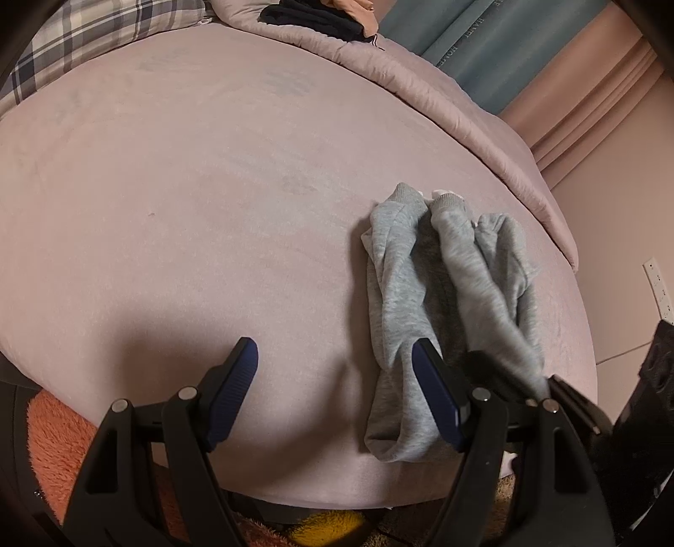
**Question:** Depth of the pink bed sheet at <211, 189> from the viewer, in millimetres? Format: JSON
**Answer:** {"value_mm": 170}

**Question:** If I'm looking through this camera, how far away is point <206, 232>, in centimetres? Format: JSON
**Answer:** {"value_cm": 15.6}

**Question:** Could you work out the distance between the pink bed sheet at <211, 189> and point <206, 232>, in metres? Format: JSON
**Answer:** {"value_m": 0.039}

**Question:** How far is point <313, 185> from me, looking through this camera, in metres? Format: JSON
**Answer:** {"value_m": 0.221}

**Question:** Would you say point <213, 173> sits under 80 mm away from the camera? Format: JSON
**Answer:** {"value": false}

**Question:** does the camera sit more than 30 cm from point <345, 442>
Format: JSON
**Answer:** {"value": false}

